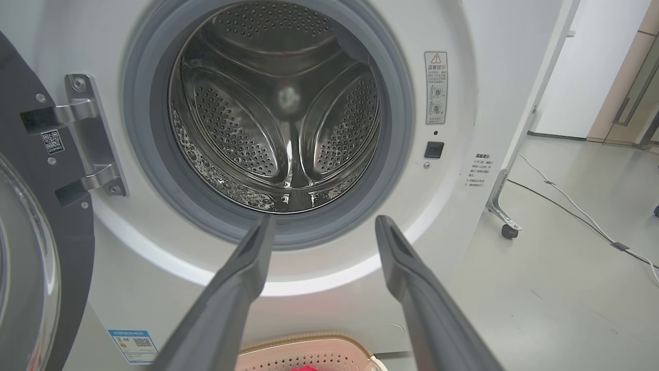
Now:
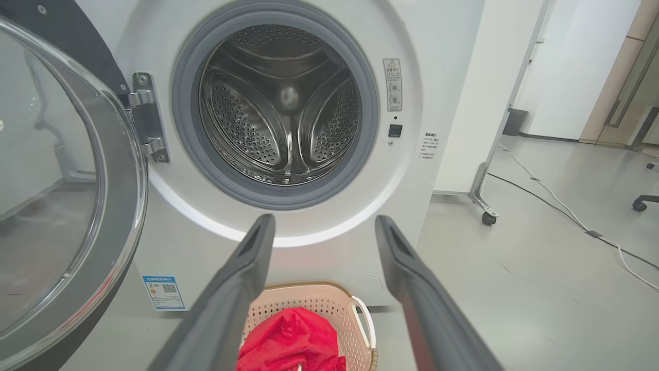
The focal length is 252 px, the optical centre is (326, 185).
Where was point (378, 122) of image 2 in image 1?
[411, 138]
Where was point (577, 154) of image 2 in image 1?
[585, 154]
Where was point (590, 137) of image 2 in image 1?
[598, 136]
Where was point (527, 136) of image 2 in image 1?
[534, 135]
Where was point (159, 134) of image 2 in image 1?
[110, 159]
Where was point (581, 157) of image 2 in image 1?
[590, 156]
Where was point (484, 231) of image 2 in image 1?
[505, 246]
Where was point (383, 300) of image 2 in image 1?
[400, 346]
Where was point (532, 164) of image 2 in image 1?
[544, 165]
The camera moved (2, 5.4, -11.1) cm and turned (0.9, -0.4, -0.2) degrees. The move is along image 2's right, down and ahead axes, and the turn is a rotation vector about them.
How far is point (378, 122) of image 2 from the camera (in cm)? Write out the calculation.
Same point in image 1: (411, 138)
Lens distortion: small
With the camera's turn undone = (411, 138) rotated by (-0.9, 0.4, 0.2) degrees = (413, 142)
Shift in x = 413 − 378 = 35 px
Pixels from centre = 413 − 326 = 87 px
Depth = (focal length × move right − pixels from centre × move ahead) / shift = (252 × 2 − 87 × (-11.1)) / 35 = (504 − (-965.7)) / 35 = 1469.7 / 35 = 42.0 cm
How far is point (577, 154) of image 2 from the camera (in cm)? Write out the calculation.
Same point in image 1: (585, 154)
Lens distortion: too large to triangulate
Depth by eye ≈ 219.9 cm
